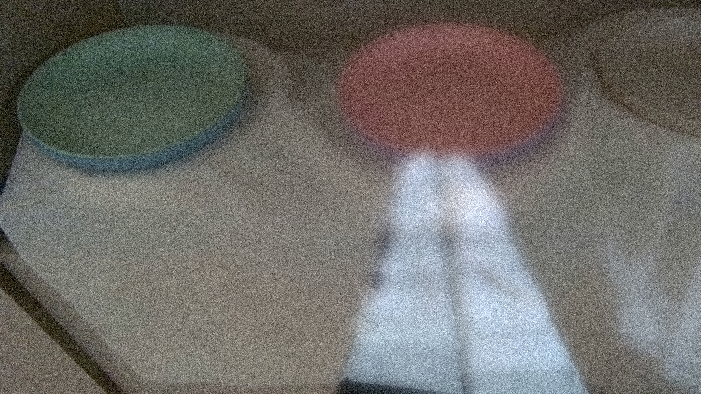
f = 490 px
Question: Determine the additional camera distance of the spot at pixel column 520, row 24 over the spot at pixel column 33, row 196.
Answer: About 18.8 cm

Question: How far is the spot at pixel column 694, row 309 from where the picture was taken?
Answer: About 40.6 cm

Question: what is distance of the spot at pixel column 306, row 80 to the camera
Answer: About 55.1 cm

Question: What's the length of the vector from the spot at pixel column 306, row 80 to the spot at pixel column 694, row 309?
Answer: About 44.7 cm

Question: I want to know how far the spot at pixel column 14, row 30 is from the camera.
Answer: About 50.0 cm

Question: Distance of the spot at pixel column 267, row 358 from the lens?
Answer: About 53.9 cm

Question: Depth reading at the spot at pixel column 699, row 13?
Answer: About 49.3 cm

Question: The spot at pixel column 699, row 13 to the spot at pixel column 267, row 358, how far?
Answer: About 59.8 cm

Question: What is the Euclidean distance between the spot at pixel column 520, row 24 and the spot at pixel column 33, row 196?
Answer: About 57.5 cm

